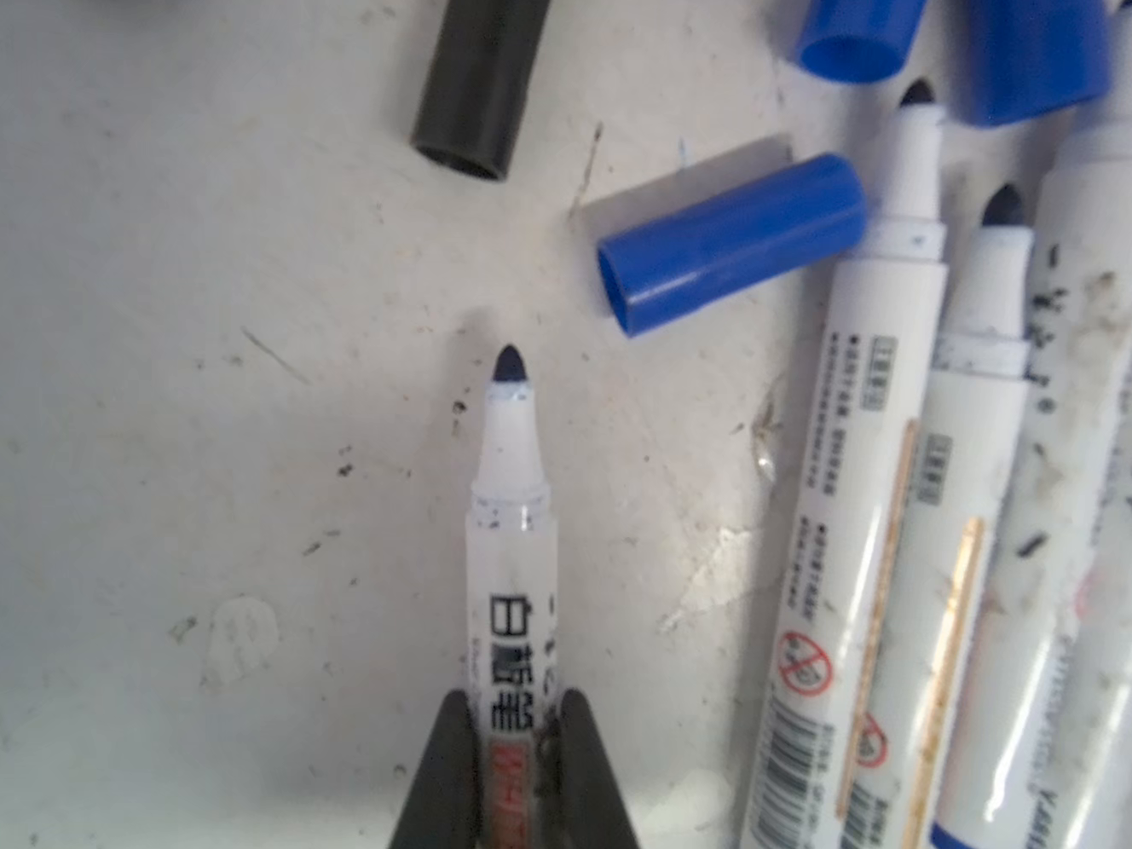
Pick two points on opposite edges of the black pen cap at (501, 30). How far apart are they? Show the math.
Real size ≈ 1.3 cm
Edges: (443, 15), (539, 41)
Apparent size = sqrt((539 - 443)^2 + (41 - 15)^2) = 99 px
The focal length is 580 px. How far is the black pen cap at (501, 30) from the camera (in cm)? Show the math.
Depth = focal length * real size / apparent size = 580 * 1.3 / 99 = 7.6 cm
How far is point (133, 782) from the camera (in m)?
0.103
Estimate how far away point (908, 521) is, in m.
0.087
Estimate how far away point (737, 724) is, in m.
0.103
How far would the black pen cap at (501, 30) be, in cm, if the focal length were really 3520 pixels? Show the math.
Depth = focal length * real size / apparent size = 3520 * 1.3 / 99 = 46.2 cm
